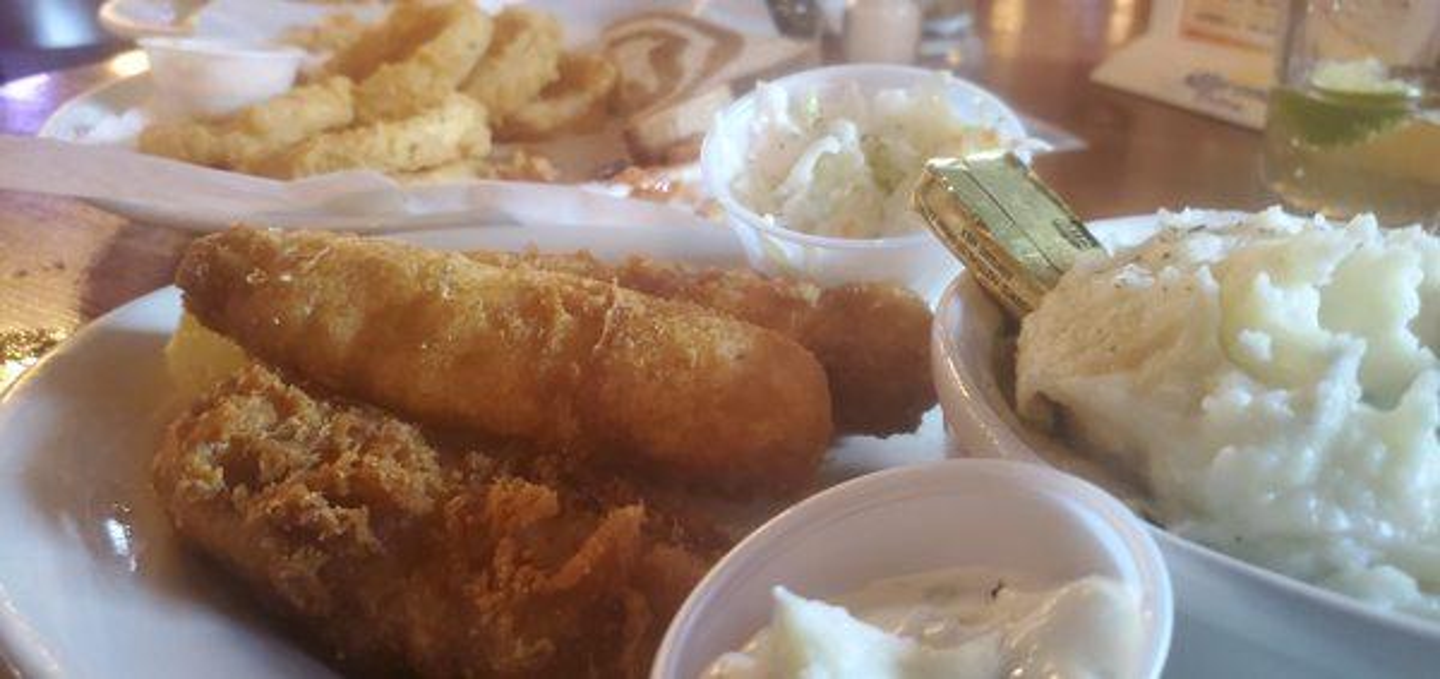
Give your best guess for how wide the breaded fish fillet @ <522, 353> is. Answer in a sentence. Answer: From the image, the width of the breaded fish fillet @ <522, 353> is estimated at 3.2 centimeters.
I'd like to know which is nearer the camera: the breaded fish fillet @ <522, 353> or the fried onion ring @ <390, 145>. Answer in a sentence. Answer: Of the breaded fish fillet @ <522, 353> and the fried onion ring @ <390, 145>, the one in front from the camera's view is the breaded fish fillet.
Guess the length of the breaded fish fillet @ <522, 353>. Answer in a sentence. Answer: Physically, the breaded fish fillet @ <522, 353> is about 12.8 centimeters in length.
